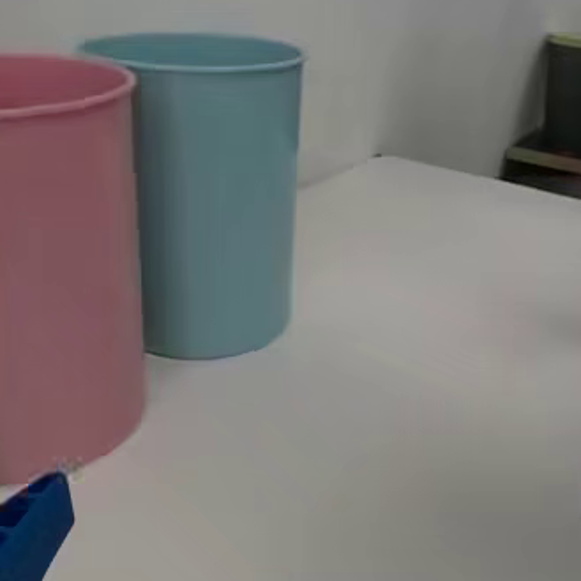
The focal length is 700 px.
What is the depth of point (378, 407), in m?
0.50
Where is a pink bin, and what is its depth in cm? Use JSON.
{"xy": [29, 318], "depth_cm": 36.7}
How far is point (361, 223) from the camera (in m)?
0.82
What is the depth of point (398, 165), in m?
1.01
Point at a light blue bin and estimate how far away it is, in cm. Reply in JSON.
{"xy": [216, 142], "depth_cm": 45.9}
